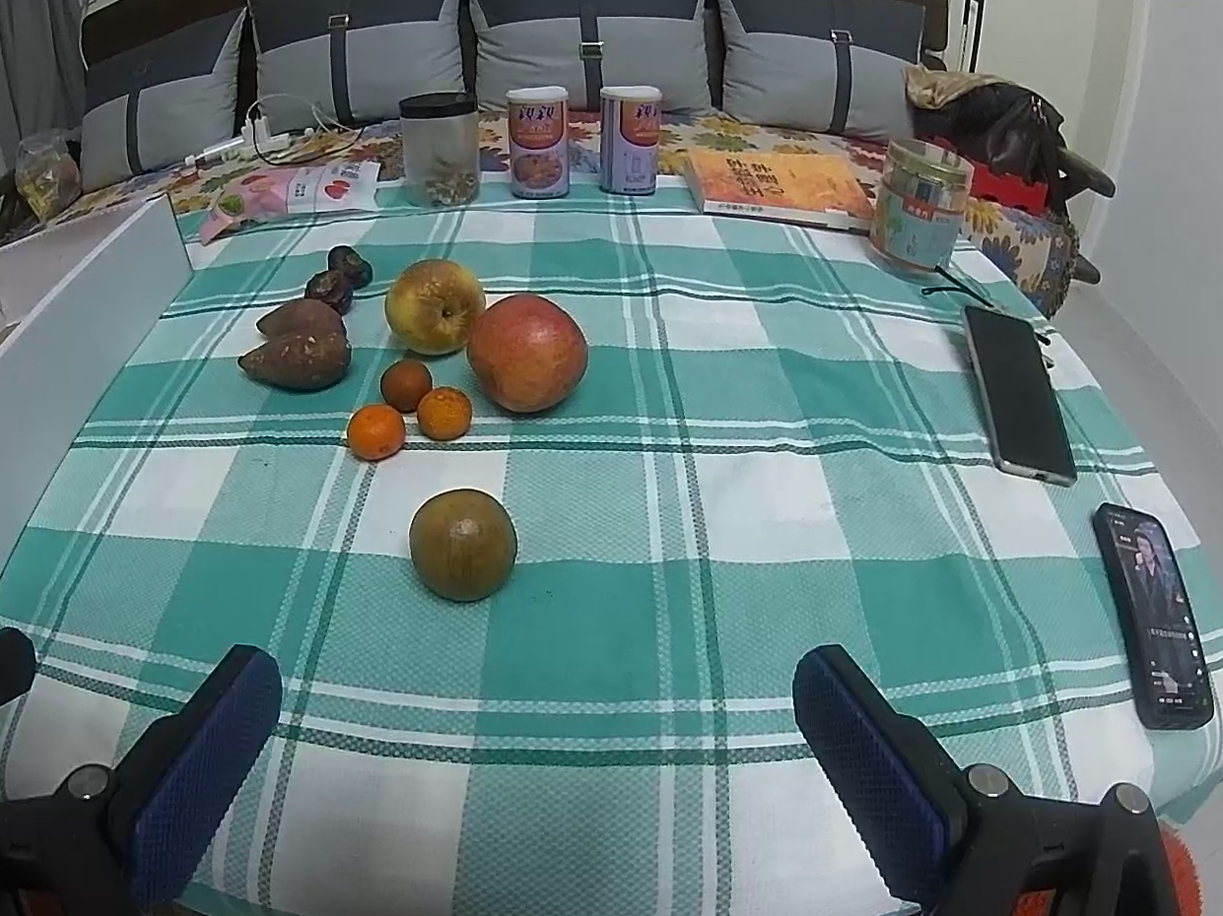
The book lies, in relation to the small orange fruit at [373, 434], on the right side of it in the image.
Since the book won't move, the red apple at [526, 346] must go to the right in the image to meet it.
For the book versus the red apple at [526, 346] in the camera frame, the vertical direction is up.
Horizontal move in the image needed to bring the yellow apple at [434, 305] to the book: right.
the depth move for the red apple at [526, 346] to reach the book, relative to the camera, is farther
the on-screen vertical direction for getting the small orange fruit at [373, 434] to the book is up
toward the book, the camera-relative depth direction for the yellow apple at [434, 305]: farther
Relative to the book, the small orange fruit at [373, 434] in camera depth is closer.
